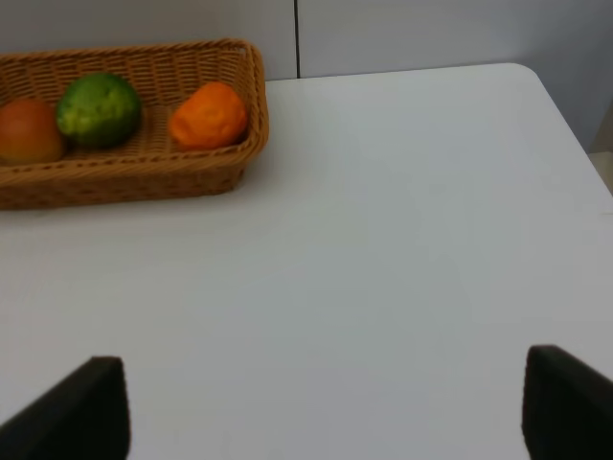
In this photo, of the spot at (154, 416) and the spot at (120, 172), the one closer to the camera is the spot at (154, 416).
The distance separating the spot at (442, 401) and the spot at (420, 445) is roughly 37 mm.
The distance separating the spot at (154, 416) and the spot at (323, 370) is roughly 122 mm.
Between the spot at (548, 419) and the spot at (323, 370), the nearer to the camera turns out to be the spot at (548, 419).
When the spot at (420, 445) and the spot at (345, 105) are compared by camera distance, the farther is the spot at (345, 105).
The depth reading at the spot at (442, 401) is 404 mm.
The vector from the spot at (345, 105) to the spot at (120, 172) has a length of 282 mm.
